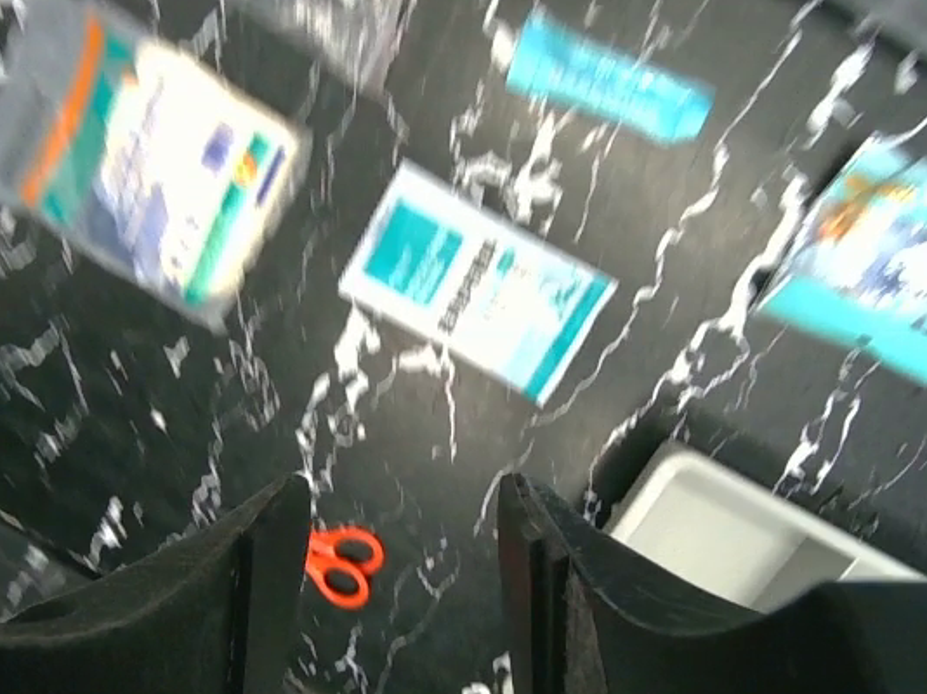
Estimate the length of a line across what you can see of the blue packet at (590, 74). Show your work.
Physical size ≈ 7.7 cm
Edges: (515, 46), (705, 117)
Size in pixels = √((705 − 515)² + (117 − 46)²) = 203 px
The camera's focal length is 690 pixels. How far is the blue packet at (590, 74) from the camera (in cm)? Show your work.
Distance = focal length × physical size / size in pixels = 690 × 7.7 / 203 = 26.2 cm
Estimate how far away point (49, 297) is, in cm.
31.3
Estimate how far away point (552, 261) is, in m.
0.279
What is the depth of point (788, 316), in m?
0.271
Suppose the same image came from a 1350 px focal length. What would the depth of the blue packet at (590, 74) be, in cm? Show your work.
Distance = focal length × physical size / size in pixels = 1350 × 7.7 / 203 = 51.2 cm
